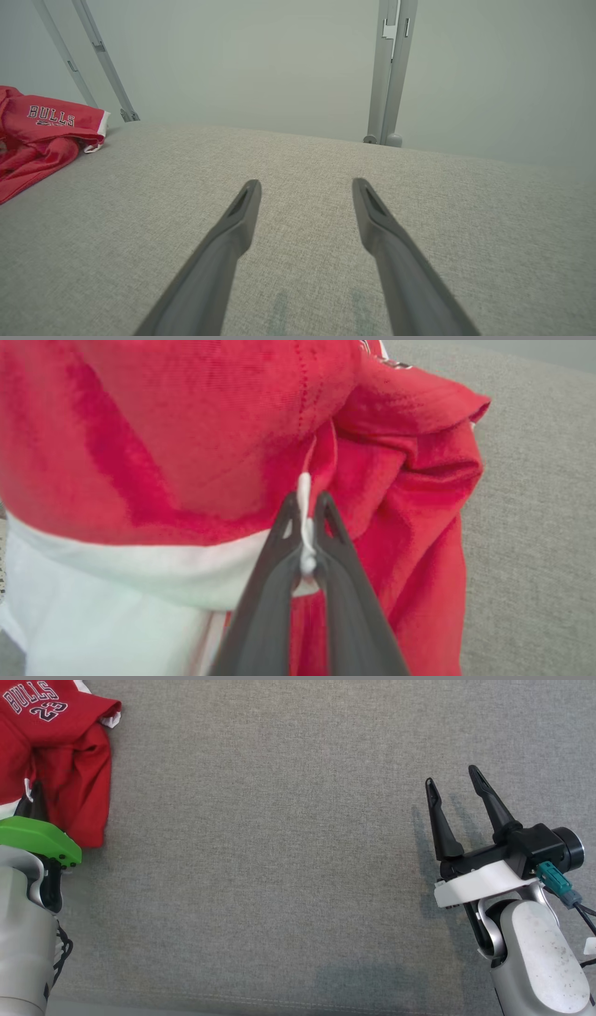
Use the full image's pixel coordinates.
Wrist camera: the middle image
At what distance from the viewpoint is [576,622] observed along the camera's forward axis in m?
0.123

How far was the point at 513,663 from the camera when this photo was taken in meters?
0.118

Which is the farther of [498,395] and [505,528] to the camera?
[498,395]

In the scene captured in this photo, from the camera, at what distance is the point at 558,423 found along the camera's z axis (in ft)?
0.611

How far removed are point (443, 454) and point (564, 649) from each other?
0.092 meters

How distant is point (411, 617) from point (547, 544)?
0.282ft

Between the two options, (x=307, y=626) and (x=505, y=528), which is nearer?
(x=307, y=626)

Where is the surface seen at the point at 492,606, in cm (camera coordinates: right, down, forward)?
(8.3, 4.2, 12.9)

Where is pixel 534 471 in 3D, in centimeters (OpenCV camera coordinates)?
(13.3, -2.1, 16.4)

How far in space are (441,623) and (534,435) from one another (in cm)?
14.5

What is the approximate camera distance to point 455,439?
5.31 inches

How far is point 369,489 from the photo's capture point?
13.0cm

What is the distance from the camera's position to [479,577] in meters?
0.135

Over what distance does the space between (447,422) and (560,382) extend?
17.0 centimetres

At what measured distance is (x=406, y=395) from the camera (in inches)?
4.53

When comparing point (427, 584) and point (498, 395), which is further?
point (498, 395)

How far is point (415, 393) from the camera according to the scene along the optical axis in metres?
0.117
